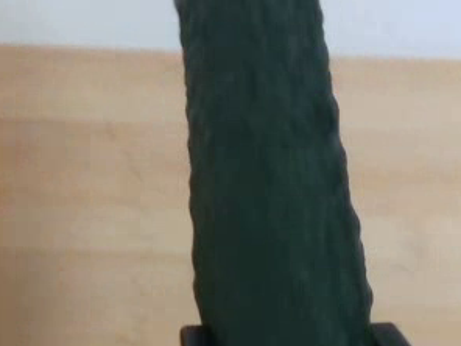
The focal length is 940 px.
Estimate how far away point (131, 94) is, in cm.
49.4
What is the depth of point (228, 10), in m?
0.192
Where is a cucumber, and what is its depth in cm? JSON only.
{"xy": [284, 293], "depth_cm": 17.2}
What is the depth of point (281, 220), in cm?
17.6
